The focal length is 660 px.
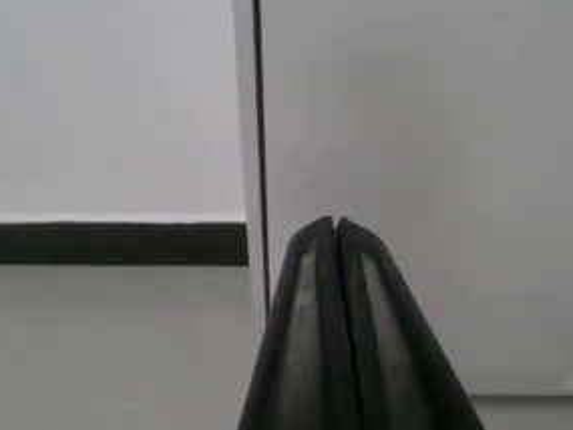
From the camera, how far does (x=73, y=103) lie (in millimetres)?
654

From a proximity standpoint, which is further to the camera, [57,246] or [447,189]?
[57,246]

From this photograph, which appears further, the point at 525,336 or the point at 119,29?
the point at 119,29

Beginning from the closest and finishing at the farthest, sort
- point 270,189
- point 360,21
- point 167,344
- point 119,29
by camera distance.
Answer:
1. point 360,21
2. point 270,189
3. point 119,29
4. point 167,344

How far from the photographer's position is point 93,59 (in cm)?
62.1

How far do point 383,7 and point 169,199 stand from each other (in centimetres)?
46.7

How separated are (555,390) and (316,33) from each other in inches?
15.46

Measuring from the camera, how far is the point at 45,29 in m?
0.603

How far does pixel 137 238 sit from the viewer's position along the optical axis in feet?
2.487

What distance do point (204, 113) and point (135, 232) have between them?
17.7 cm

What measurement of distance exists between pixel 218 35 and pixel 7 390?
0.432 metres

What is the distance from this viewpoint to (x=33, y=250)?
764 millimetres

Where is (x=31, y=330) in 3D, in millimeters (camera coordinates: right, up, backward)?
(-291, -131, -733)

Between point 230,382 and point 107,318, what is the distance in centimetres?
16.5

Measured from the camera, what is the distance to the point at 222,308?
0.752m

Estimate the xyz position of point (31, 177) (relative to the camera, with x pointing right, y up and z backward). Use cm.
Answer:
(-27.8, 4.0, -71.3)

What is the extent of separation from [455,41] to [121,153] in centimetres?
45.2

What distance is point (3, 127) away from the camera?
2.204 feet

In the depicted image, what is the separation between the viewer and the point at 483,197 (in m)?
0.386

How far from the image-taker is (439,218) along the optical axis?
15.63 inches

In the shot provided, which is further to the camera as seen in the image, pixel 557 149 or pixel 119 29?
pixel 119 29

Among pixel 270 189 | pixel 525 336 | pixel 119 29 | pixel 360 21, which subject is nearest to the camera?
pixel 360 21

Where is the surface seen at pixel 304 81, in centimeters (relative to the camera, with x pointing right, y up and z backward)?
(0.8, 6.5, -33.1)
